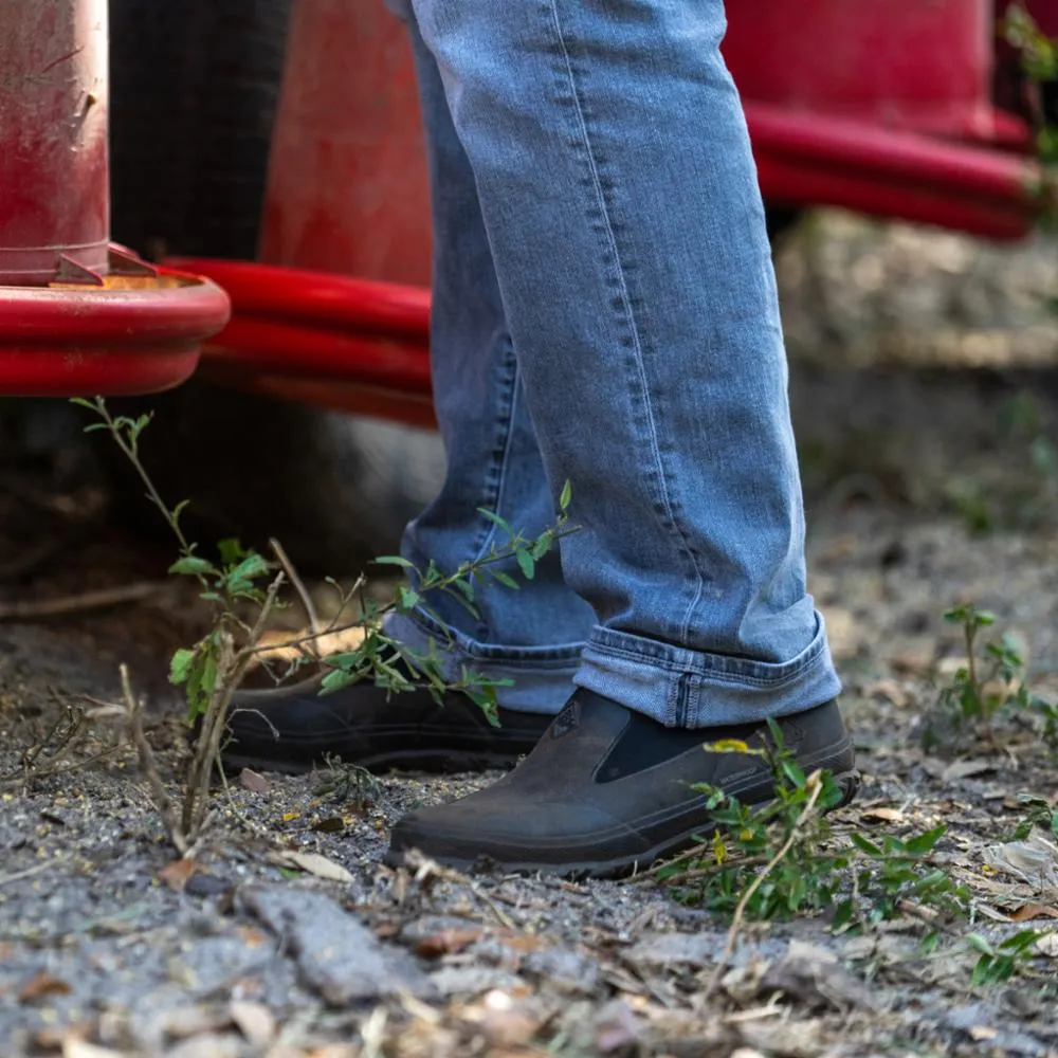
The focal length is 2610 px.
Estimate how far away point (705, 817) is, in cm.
162.1
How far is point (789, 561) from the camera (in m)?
1.607
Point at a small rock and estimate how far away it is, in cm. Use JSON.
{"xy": [336, 947], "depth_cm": 142.4}
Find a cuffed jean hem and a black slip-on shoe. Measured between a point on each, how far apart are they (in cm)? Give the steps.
Cuffed jean hem: pixel (705, 680), depth: about 159.7 cm
Black slip-on shoe: pixel (615, 791), depth: about 159.8 cm
Gap across the image: about 8.7 cm
Depth gap = 159.8 - 159.7 = 0.1 cm
Distance = sqrt(gap across the image^2 + depth gap^2) = sqrt(8.7^2 + 0.1^2) = 8.7 cm
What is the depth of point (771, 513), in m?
1.581
